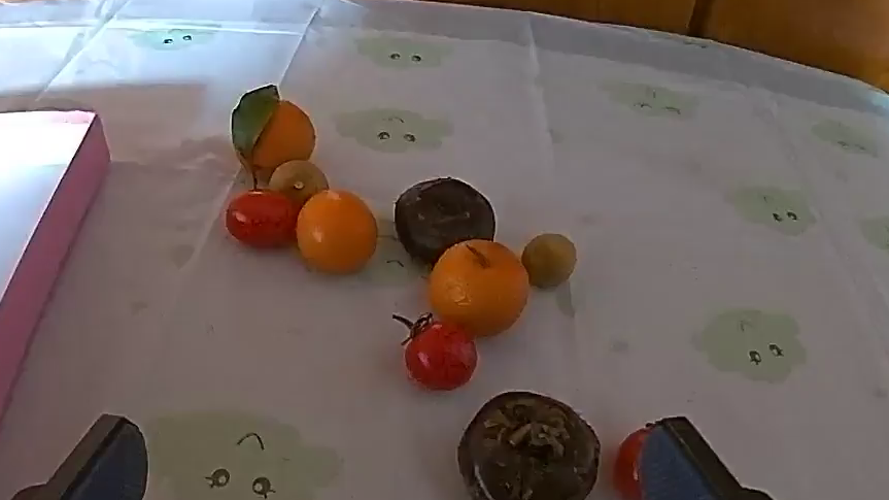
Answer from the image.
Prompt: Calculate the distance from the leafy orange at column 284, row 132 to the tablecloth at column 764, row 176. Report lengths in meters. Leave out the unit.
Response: 0.303

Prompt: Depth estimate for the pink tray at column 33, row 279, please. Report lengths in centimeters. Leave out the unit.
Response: 23.0

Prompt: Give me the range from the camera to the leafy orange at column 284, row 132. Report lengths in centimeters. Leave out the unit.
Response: 30.2

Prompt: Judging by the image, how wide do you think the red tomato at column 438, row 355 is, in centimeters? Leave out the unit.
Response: 2.8

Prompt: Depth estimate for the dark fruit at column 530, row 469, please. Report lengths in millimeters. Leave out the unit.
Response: 190

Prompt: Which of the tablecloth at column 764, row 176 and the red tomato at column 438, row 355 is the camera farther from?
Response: tablecloth

